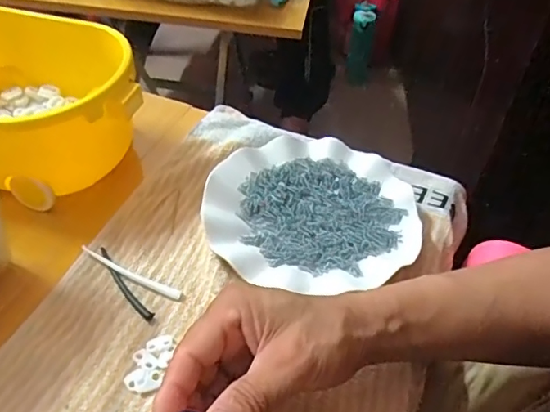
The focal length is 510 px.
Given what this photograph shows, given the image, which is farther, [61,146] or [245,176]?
[245,176]

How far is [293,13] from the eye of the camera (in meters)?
0.78

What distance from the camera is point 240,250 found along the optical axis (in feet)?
1.36

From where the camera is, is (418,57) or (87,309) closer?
(87,309)

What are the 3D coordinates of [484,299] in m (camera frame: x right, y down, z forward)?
(0.138, 0.062, 0.337)

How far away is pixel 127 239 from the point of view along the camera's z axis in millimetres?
435

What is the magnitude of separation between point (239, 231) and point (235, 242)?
0.055 feet

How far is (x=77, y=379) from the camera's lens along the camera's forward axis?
0.35 metres

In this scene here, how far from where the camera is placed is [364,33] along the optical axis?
1377mm

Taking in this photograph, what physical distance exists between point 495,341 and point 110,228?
0.32 metres

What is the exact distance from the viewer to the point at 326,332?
0.932 ft

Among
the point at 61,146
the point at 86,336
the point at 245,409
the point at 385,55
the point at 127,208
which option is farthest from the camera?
the point at 385,55

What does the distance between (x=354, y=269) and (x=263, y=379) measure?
0.535 feet

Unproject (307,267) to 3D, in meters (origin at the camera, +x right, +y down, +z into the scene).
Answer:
(0.026, 0.050, 0.413)

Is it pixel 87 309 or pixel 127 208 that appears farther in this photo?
pixel 127 208

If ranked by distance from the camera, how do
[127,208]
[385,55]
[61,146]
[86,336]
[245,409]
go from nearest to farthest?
[245,409], [86,336], [61,146], [127,208], [385,55]

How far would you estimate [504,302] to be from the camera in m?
0.34

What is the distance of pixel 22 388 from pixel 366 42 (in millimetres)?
1260

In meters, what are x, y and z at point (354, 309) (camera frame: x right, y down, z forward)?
(0.048, 0.062, 0.305)

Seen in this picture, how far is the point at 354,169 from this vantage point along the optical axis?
0.49 metres

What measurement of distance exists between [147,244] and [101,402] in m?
0.13

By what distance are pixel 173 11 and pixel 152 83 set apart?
600mm

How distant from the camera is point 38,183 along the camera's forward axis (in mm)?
436
